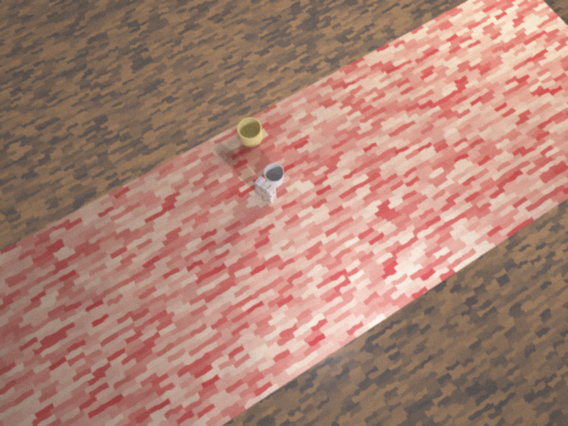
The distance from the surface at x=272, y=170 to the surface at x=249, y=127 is 0.141 m.
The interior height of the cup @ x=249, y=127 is 0.039 m.
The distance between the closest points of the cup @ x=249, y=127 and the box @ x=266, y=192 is 0.114 m.
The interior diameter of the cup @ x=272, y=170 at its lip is 0.045 m.
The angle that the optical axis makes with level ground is 74°.
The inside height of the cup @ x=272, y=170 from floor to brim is 0.052 m.
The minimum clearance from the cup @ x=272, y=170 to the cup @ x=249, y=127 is 0.084 m.
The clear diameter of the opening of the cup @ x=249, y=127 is 0.055 m.
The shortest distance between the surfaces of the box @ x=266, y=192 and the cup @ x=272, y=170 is 0.009 m.
